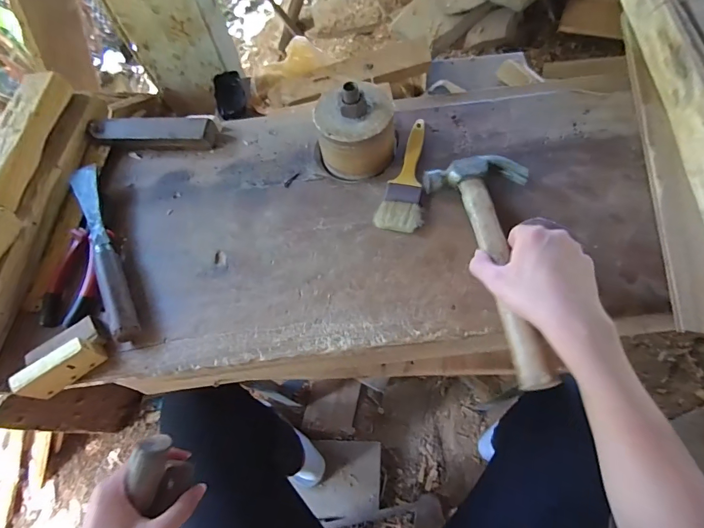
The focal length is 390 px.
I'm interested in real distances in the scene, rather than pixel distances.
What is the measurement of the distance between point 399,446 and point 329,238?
798 millimetres

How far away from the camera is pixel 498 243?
1.430 feet

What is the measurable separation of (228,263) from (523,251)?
34.8cm

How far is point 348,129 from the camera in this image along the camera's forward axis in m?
0.480

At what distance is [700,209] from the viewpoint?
44.2cm

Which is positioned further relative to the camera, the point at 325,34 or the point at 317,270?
the point at 325,34

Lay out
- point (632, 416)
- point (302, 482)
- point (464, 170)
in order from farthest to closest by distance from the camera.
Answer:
point (302, 482) → point (464, 170) → point (632, 416)

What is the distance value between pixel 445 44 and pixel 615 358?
4.937 ft

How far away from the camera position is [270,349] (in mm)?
448

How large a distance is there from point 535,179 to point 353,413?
0.834 meters

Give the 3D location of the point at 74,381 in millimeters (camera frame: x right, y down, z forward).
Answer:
(-320, 135, 454)

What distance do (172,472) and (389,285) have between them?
30.9 cm

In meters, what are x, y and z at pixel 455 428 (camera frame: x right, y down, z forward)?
(0.279, 0.443, 1.062)

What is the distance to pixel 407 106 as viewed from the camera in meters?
0.606

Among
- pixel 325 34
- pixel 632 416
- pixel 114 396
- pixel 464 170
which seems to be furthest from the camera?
pixel 325 34

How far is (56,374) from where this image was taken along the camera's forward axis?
430 mm

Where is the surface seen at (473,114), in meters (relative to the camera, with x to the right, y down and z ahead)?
(0.173, -0.214, 0.562)

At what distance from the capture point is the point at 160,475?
40.5cm

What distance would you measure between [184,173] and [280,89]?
278 millimetres

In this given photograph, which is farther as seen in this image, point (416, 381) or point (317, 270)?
point (416, 381)

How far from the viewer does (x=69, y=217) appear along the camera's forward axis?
0.554m

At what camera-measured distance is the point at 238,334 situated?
1.520 ft

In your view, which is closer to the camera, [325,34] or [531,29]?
[531,29]
